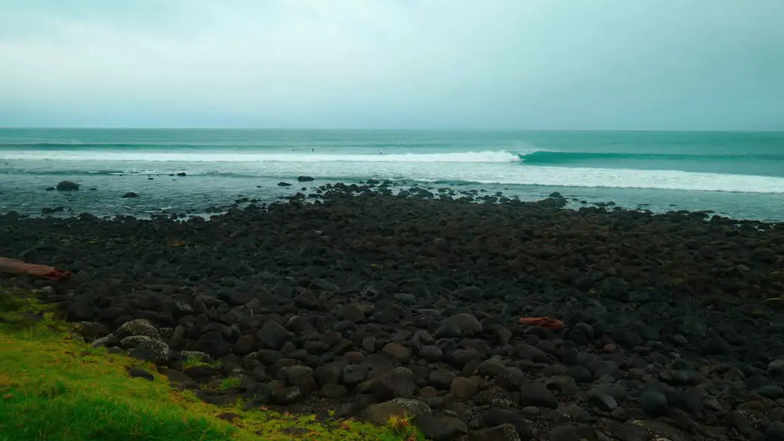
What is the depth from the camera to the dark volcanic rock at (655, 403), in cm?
443.0
